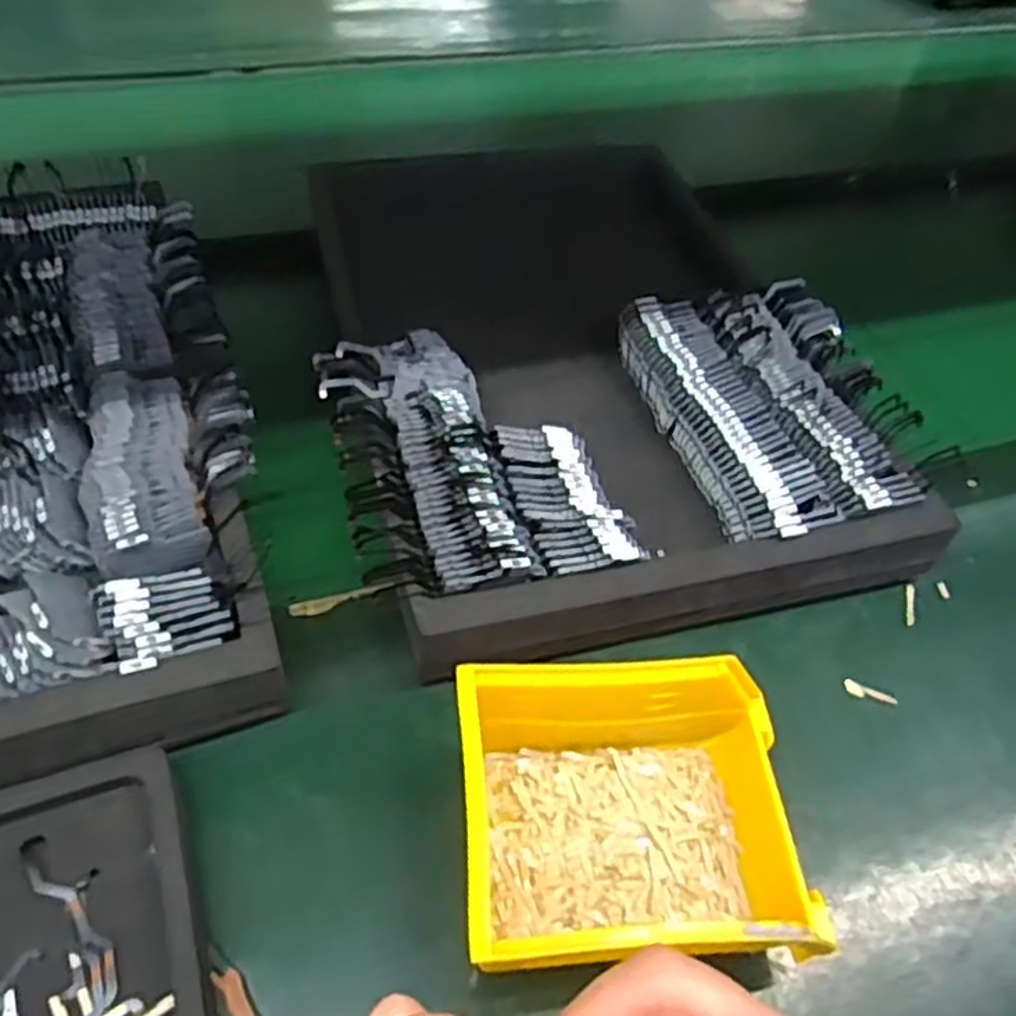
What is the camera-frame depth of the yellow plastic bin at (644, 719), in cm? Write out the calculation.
Opposite edges: (467, 923), (834, 925)
Physical span across the view ≈ 14.9 cm
Span in pixels = √((834 − 467)² + (925 − 923)²) = 367 px
Focal length ≈ 810 px
Distance = focal length × physical span ÷ span in pixels = 810 × 14.9 ÷ 367 = 32.9 cm
